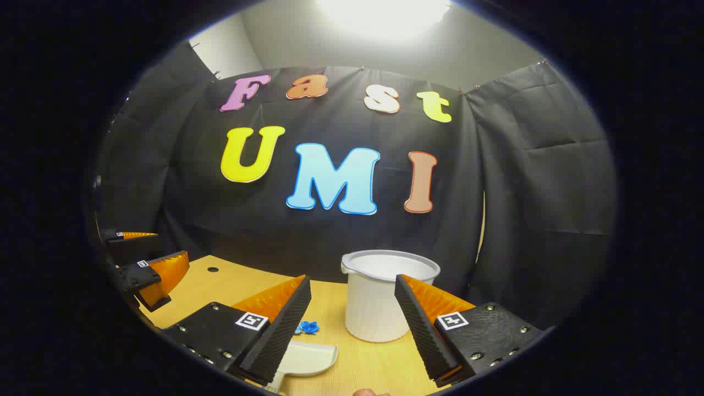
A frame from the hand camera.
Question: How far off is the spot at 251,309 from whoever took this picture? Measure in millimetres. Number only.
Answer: 67

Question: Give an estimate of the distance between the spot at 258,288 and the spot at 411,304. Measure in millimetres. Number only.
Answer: 592

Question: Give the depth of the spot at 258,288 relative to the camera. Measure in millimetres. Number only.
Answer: 466

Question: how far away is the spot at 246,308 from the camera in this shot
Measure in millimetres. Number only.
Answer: 66

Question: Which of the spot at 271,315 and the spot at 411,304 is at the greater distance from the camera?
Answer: spot at 411,304

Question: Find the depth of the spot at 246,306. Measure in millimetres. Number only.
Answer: 70

